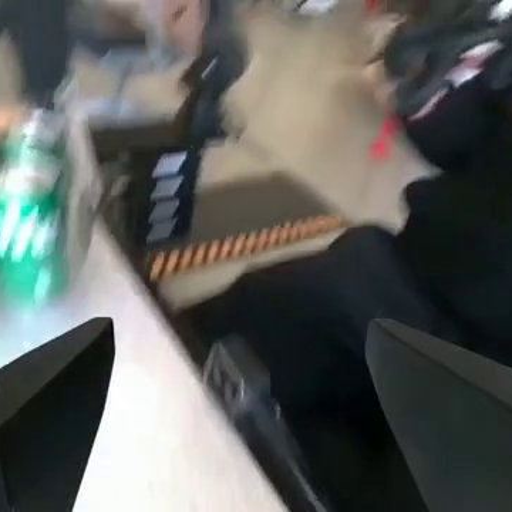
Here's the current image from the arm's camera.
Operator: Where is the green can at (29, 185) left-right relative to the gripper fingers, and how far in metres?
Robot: 0.163 to the left
